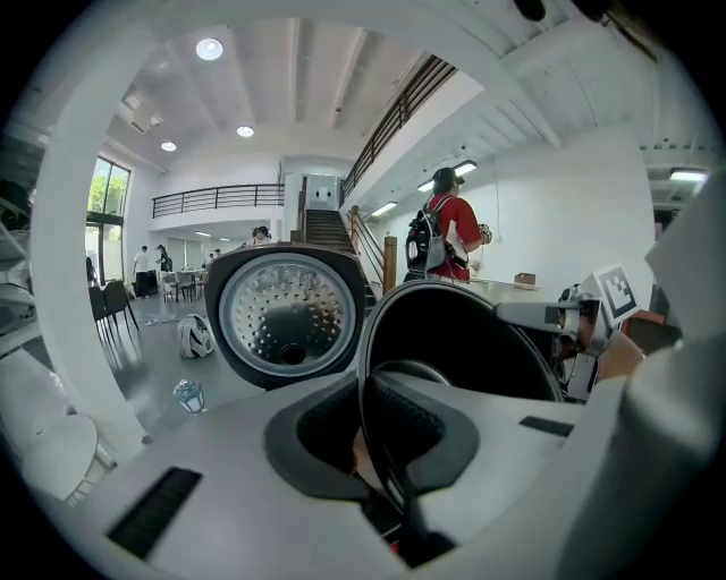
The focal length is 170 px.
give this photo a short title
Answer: gripper by an open-lidded cooker
How far is point (454,186) from me, looking through this camera (centimetres)?
Answer: 108.3 centimeters
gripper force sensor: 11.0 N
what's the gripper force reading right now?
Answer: the gripper force sensor reads 11.0 N.
between point (248,201) and the pot seen at (465,339) which is further from camera
Answer: Point (248,201)
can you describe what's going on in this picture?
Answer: it's a fisheye view of a big, bright room with white walls, a staircase and an upper level with dark railings. up close there's a dark rounded appliance with its lid open, showing a dimpled metal inner lid, and a gripper with dark pads at the bottom. a few people are around, including one with a backpack, and there are tables and chairs in the back.
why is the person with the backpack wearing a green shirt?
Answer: the shirt is actually red, not green.
What distance separates point (225,286) from point (289,293) (centimetres)?
Answer: 10.1 centimeters
what's the real distance the pot seen at (465,339) to point (268,178)
Give it in centimetres.
Answer: 644.3 centimeters
